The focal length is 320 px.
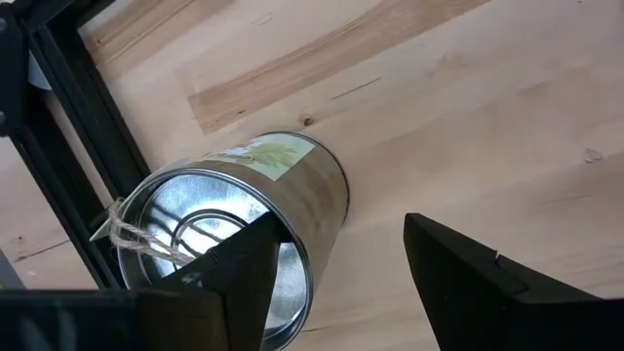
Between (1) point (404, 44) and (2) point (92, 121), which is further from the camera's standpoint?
(2) point (92, 121)

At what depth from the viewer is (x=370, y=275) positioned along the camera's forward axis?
0.209 m

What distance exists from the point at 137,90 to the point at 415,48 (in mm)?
172

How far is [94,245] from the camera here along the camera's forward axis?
0.781 ft

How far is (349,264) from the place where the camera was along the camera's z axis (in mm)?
210

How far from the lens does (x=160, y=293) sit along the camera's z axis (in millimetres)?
41

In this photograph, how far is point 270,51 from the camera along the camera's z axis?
175 mm

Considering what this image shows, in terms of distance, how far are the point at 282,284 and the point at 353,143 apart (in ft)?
0.312

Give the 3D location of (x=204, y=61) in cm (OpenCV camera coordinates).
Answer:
(-6.5, -6.9, 18.6)

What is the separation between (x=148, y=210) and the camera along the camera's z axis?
0.390ft

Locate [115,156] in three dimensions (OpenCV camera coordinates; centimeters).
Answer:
(-13.6, -1.5, 21.5)

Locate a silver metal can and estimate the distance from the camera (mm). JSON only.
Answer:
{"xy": [310, 203], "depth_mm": 121}

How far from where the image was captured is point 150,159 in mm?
219

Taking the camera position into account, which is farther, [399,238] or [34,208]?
[34,208]

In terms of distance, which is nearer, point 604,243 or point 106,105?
point 604,243

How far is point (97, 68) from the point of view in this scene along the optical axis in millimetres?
205

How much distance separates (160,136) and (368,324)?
19.3 cm

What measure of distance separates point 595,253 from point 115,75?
30.4 centimetres
